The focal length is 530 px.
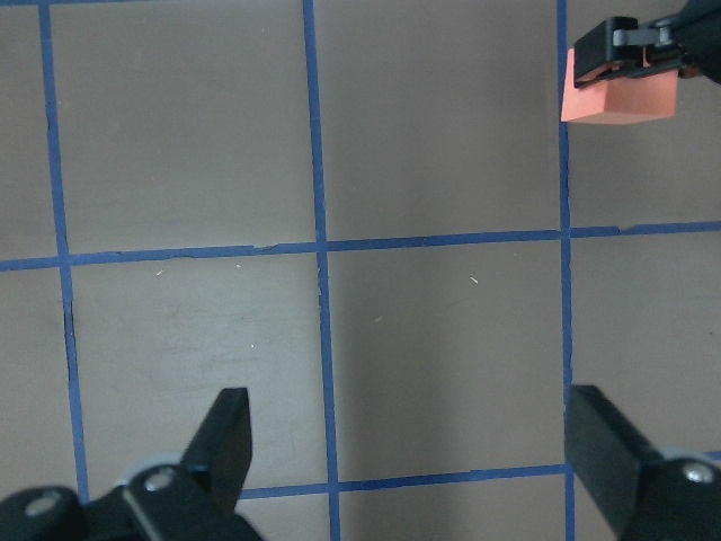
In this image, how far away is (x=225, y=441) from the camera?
0.121 meters

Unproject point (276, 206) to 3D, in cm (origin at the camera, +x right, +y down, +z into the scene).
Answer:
(-8.9, -5.9, 50.2)

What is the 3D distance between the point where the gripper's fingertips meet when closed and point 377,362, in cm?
36.3

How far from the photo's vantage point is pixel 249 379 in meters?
0.512

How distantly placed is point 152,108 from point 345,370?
0.306 meters

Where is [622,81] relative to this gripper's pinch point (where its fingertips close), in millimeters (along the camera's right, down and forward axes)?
(169, -172, 217)

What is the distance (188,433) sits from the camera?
0.511m

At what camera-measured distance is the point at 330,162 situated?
0.503 m

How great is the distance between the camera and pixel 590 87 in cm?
39.6

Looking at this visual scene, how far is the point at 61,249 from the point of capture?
19.36 inches

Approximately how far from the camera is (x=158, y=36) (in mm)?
485

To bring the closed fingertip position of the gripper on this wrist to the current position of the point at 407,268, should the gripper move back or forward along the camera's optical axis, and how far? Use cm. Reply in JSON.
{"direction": "forward", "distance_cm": 35.5}

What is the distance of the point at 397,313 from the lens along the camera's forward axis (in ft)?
1.694

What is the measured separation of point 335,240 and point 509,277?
0.176 meters

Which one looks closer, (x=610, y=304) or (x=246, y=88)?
(x=246, y=88)

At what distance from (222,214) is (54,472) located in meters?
0.297

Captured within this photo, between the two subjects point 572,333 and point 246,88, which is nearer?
point 246,88

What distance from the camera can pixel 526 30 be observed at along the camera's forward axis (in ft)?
1.661

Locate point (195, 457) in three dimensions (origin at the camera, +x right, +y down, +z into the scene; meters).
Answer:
(-0.036, 0.039, 0.110)

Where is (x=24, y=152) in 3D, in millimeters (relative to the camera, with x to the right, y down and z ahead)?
(-318, -107, 484)

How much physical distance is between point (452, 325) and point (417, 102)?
219mm

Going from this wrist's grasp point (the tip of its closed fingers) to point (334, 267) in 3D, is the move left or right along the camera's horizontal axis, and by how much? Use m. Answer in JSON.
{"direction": "left", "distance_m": 0.046}

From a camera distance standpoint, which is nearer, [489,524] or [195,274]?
[195,274]

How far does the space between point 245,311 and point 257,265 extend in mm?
46
